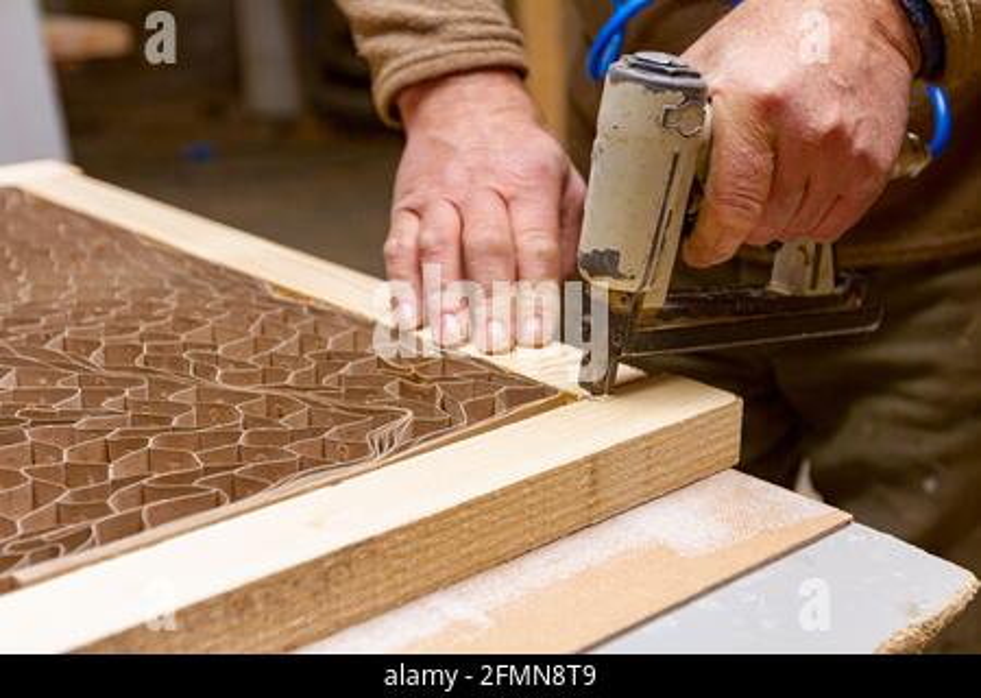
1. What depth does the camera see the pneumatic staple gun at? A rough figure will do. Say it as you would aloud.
One thousand ninety-five millimetres
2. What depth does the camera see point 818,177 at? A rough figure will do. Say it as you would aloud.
One thousand one hundred seventy-two millimetres
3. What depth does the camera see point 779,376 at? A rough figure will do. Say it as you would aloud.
One thousand five hundred nineteen millimetres
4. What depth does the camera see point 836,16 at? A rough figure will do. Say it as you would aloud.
One thousand one hundred fifty-six millimetres
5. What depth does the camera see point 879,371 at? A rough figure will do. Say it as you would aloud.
One thousand four hundred seventy-eight millimetres
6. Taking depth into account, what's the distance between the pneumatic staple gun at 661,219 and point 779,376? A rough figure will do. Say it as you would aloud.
Four hundred fifty-six millimetres
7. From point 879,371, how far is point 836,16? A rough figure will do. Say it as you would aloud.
Four hundred three millimetres
